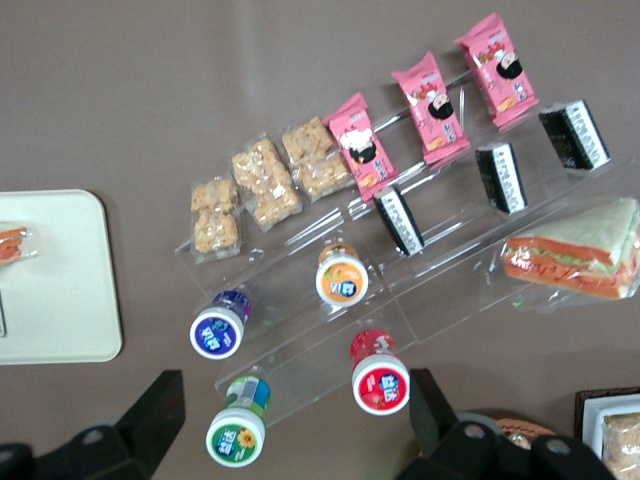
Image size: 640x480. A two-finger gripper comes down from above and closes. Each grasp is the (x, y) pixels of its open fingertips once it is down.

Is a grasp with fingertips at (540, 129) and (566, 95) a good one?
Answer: Yes

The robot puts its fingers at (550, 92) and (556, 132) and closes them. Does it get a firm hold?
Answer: No

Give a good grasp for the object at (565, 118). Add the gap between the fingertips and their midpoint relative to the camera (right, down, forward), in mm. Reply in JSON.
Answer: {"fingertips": [[543, 161], [603, 130]], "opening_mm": 74, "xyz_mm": [282, -107, 433]}

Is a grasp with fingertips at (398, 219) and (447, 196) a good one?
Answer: No

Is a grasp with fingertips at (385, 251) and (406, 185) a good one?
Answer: Yes

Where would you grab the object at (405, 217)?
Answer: [[376, 229], [416, 208]]

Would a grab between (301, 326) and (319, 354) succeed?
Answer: No

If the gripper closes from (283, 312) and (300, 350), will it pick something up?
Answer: Yes

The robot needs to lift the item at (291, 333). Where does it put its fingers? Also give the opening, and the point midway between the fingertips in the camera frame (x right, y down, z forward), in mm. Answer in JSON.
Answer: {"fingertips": [[279, 323], [296, 345]], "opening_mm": 45, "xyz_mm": [-55, 144, 587]}

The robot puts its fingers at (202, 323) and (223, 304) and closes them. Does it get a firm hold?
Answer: No

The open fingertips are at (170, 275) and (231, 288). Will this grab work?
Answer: No

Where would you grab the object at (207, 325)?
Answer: [[195, 306], [250, 342]]

